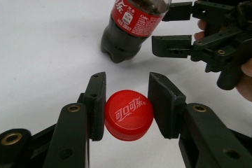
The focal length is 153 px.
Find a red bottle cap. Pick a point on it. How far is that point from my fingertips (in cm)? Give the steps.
Where the fingertips would meet: at (129, 94), depth ≈ 11.4 cm
Red bottle cap: at (129, 115), depth ≈ 9.0 cm
Ahead = object depth - fingertip depth = 9.0 - 11.4 = -2.4 cm
Right of the fingertips ≈ -0.2 cm
Down from the fingertips ≈ 1.1 cm
Straight-line distance = √(ahead² + right² + down²) = √((-2.4)² + (-0.2)² + 1.1²) = 2.6 cm
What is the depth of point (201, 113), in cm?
7.0
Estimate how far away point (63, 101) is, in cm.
18.6
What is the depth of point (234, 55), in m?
0.155
